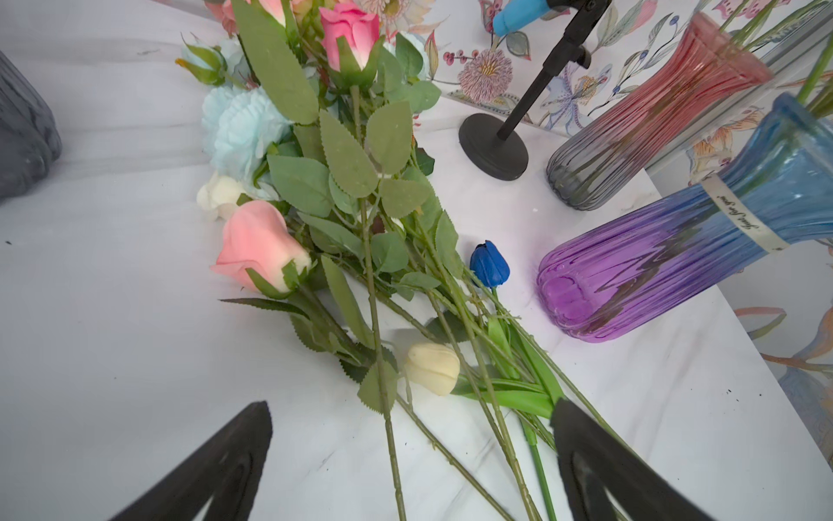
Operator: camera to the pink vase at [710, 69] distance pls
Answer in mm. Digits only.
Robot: 290
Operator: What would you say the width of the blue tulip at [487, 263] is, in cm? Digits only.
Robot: 3.0
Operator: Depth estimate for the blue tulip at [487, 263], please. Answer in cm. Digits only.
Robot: 28.0
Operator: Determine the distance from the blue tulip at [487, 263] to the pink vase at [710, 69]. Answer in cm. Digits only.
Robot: 28.8
